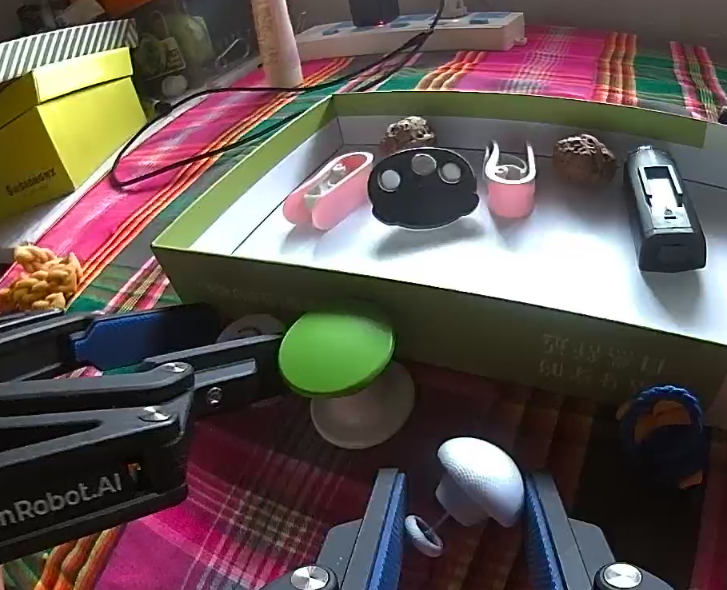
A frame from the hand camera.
(1) Which one is closer up, the small white mushroom knob seen at 481,480 or the green-topped mushroom toy seen at 339,348?
Solution: the small white mushroom knob
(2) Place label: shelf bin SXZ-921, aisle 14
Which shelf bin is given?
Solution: SXZ-921
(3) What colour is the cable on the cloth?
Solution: Black
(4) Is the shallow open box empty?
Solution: No, it holds several objects
(5) In the actual world, the green-topped mushroom toy seen at 339,348 is how far from the small white mushroom knob seen at 481,480?
Solution: 5.1 centimeters
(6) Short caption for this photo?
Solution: Robot grippers beside a shallow box of small objects
